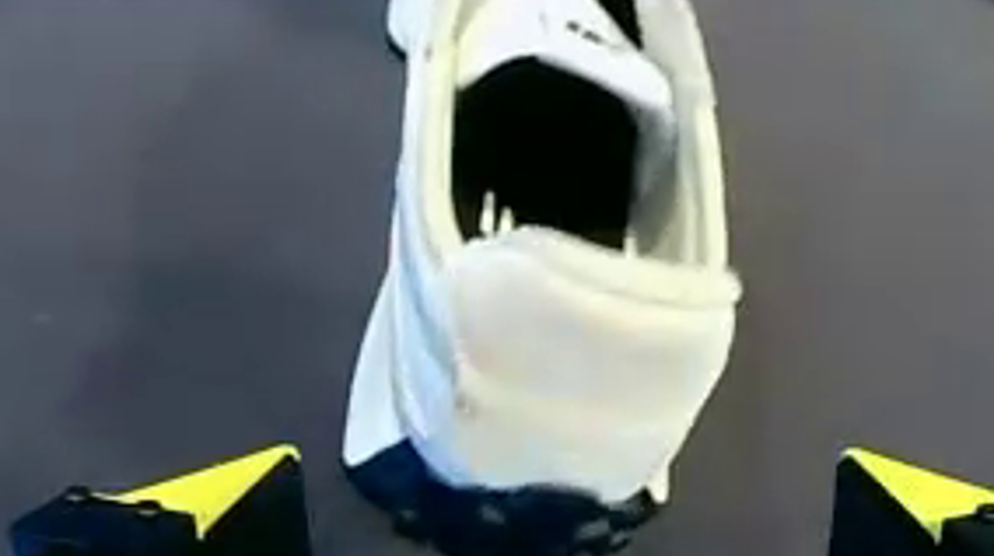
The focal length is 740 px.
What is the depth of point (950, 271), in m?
0.279
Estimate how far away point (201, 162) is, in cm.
23.7
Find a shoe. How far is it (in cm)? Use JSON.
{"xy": [551, 323], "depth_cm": 10.8}
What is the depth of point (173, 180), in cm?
23.0
